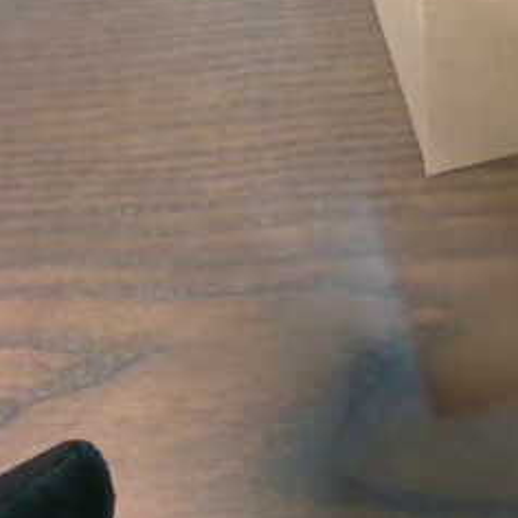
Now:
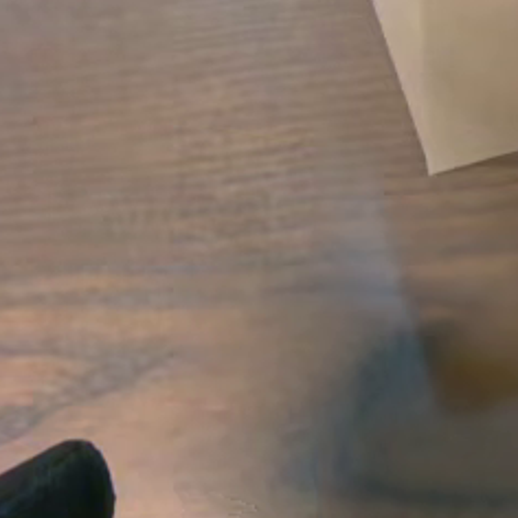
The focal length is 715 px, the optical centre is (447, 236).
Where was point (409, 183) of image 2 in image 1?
[405, 183]
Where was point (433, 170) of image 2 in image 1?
[430, 171]
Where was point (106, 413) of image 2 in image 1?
[86, 409]
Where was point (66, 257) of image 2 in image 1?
[52, 249]
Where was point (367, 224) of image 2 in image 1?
[362, 223]
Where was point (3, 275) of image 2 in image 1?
out of view
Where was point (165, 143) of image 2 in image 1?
[158, 137]
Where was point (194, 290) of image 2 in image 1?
[182, 285]
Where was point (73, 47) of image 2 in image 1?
[69, 38]
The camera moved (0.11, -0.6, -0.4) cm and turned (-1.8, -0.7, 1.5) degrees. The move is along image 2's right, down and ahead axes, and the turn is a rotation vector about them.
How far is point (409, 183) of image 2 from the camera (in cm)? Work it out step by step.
Same point in image 1: (405, 183)
Lens distortion: small
With the camera's turn undone = (405, 183) rotated by (1.8, 0.7, -1.5) degrees = (412, 161)
Parallax in y = 161 - 183 = -22 px
Pixels from centre = 161 - 236 = -75 px
Depth = (focal length * move down - pixels from centre * move ahead) / parallax = (715 * (-0.6) - (-75) * (-0.4)) / (-22) = (-429 - 30) / (-22) = -459 / (-22) = 20.9 cm
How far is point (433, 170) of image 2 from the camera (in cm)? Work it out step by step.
Same point in image 1: (430, 171)
Lens distortion: small
With the camera's turn undone = (430, 171) rotated by (1.8, 0.7, -1.5) degrees = (437, 149)
Parallax in y = 149 - 170 = -21 px
Pixels from centre = 149 - 236 = -87 px
Depth = (focal length * move down - pixels from centre * move ahead) / parallax = (715 * (-0.6) - (-87) * (-0.4)) / (-21) = (-429 - 34.8) / (-21) = -463.8 / (-21) = 22.1 cm
